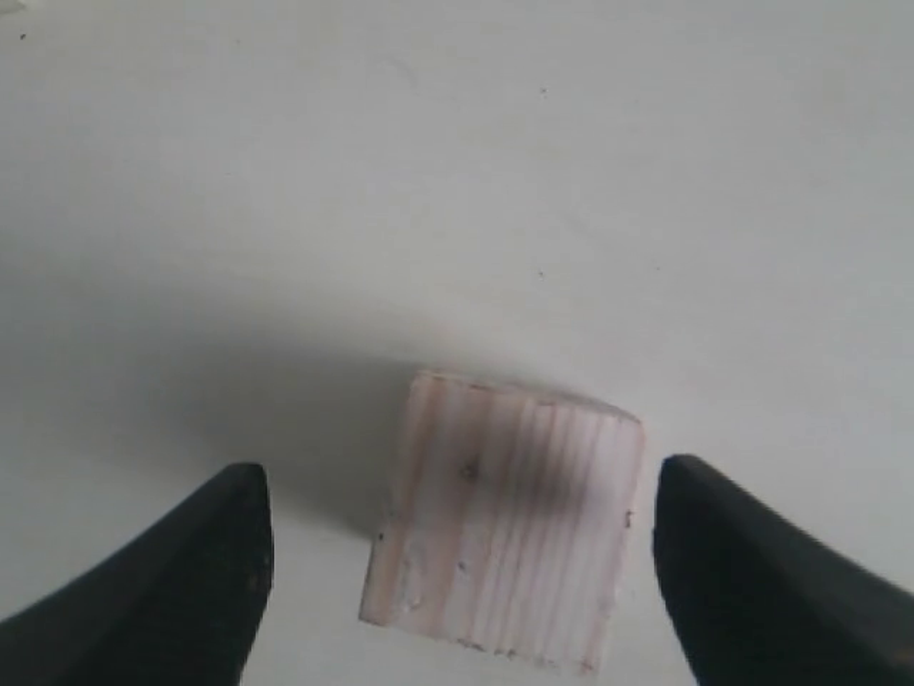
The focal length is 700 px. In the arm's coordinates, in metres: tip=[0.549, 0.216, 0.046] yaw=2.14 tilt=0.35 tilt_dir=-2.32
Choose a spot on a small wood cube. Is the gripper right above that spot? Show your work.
Small wood cube: at (500, 542)
Where the gripper would land: (469, 487)
Error right in the picture ≈ 0.007 m
Error up in the picture ≈ -0.010 m
Picture right, in the arm's axes = (cos(yaw), sin(yaw)) = (cos(2.14), sin(2.14)) = (-0.539, 0.842)
Picture up, in the arm's axes = (-sin(yaw), cos(yaw)) = (-0.842, -0.539)
Move = error right × picture right + error up × picture up = 0.007 × (-0.539, 0.842) + (-0.010) × (-0.842, -0.539) = (0.005, 0.011) m
New position = tip + move = (0.549, 0.216) + (0.005, 0.011) = (0.554, 0.227) m
Length of the move = √(0.005² + 0.011²) = 0.012 m
Lined up (within 0.02 m)? 0.012 < 0.02, so yes
